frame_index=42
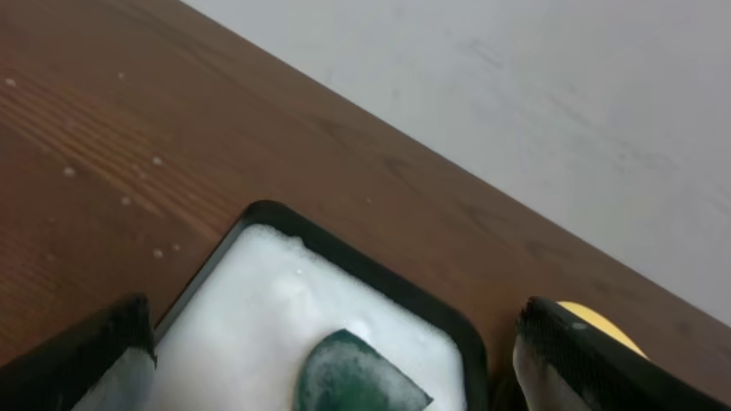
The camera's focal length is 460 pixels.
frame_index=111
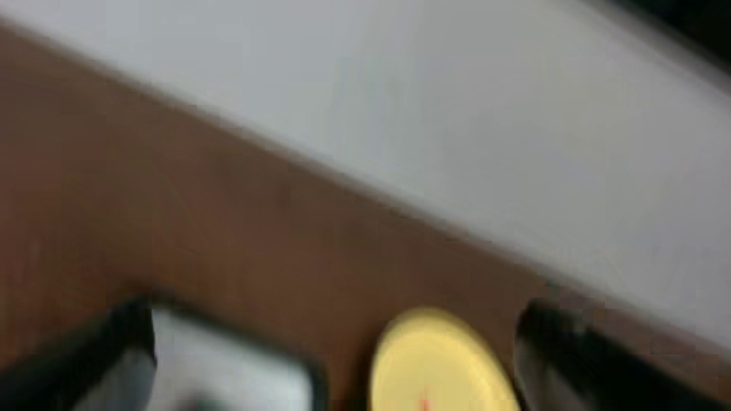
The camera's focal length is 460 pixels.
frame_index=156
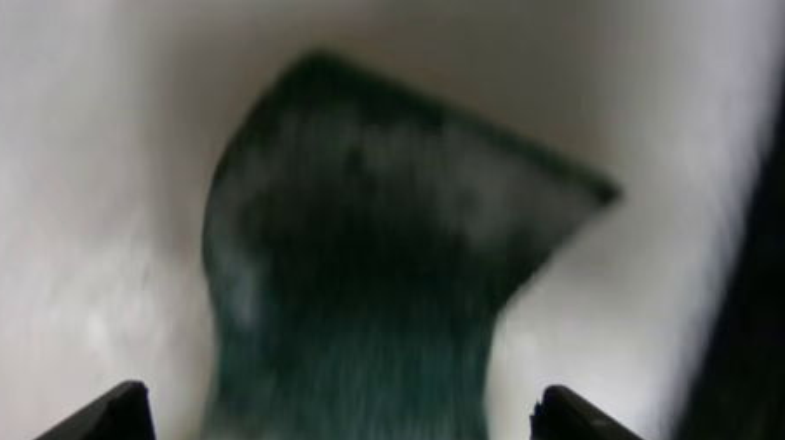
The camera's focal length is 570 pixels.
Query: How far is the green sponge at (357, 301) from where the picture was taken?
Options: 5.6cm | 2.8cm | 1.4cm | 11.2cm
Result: 11.2cm
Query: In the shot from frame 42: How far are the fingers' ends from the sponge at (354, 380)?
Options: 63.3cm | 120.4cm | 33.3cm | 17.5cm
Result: 17.5cm
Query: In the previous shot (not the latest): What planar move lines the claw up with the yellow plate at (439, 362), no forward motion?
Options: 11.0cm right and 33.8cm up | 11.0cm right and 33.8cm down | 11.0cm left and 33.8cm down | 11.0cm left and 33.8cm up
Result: 11.0cm right and 33.8cm down
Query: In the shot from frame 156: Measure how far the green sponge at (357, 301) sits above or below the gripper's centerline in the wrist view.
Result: 0.8cm up
